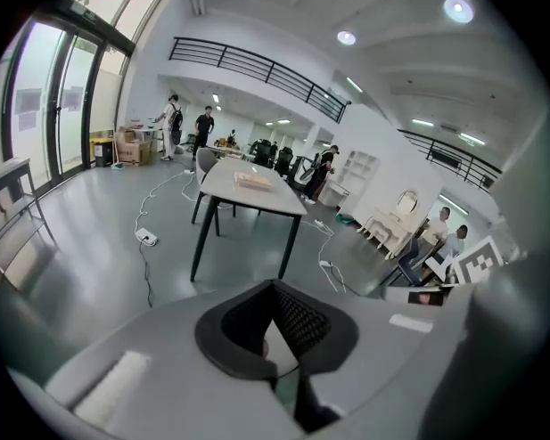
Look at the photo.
Report the depth value at the spot at <312, 143>. [m]
=> Estimated at 4.48 m.
Report the depth value at the spot at <319, 273>. [m]
=> Estimated at 1.45 m.
Report the depth value at the spot at <342, 282>. [m]
=> Estimated at 1.44 m.
Report the depth value at the spot at <390, 198>. [m]
=> Estimated at 2.79 m.
Report the depth value at the spot at <316, 164>. [m]
=> Estimated at 3.22 m.
Report the depth value at the spot at <282, 233>. [m]
=> Estimated at 1.86 m.
How far from the spot at <312, 143> is the spot at <342, 282>, in m?
=> It's about 4.75 m.
